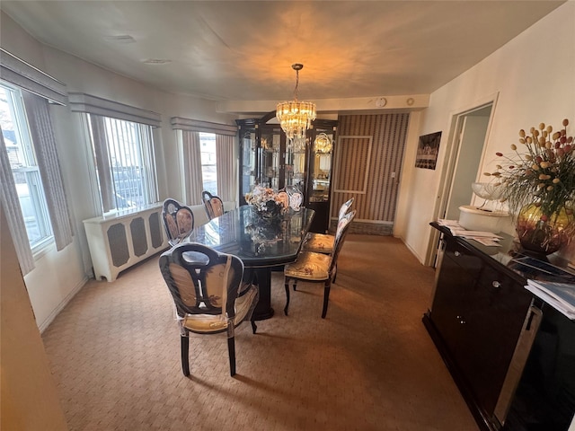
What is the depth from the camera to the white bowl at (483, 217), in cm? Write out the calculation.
Edges: (458, 216), (506, 222)
Real span parallel to the image plane ≈ 35.0 cm
Span in pixels = sqrt((506 - 458)^2 + (222 - 216)^2) = 48 px
Focal length ≈ 230 px
Distance from the camera = focal length * real span / span in pixels = 230 * 35.0 / 48 = 167.7 cm
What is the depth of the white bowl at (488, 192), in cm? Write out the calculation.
Edges: (472, 189), (504, 191)
Real span parallel to the image plane ≈ 23.8 cm
Span in pixels = sqrt((504 - 472)^2 + (191 - 189)^2) = 32 px
Distance from the camera = focal length * real span / span in pixels = 230 * 23.8 / 32 = 171.1 cm
